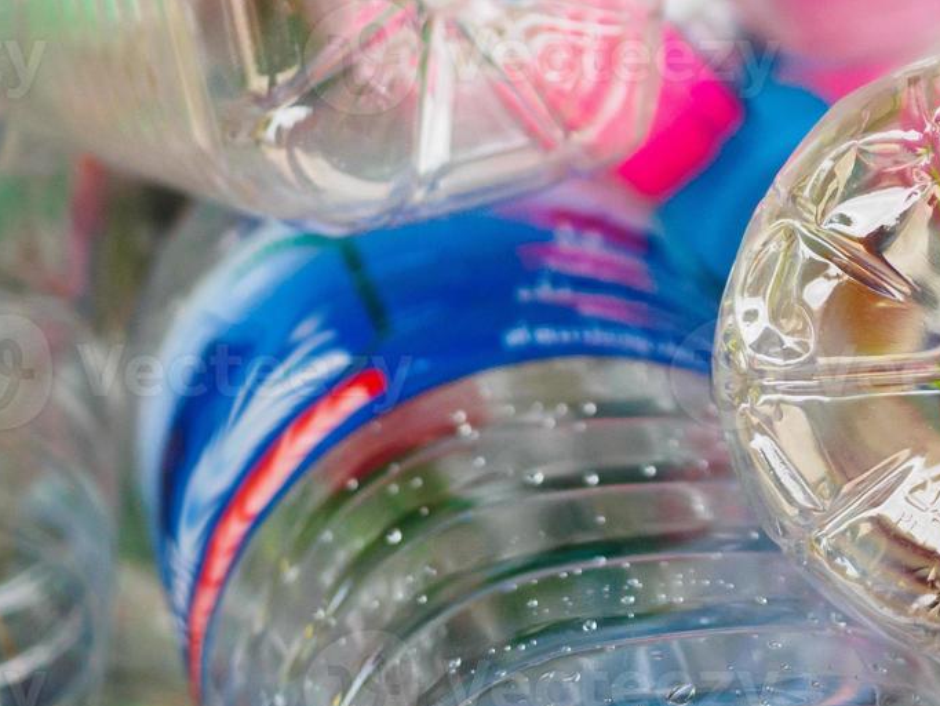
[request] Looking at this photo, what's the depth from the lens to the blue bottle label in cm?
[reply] roughly 29 cm
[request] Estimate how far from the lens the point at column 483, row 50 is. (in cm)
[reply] roughly 29 cm
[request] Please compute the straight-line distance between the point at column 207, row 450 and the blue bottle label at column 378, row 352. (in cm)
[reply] roughly 3 cm
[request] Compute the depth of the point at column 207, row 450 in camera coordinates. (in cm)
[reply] roughly 30 cm
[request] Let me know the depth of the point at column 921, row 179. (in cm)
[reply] roughly 26 cm
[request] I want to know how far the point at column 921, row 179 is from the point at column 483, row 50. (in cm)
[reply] roughly 6 cm
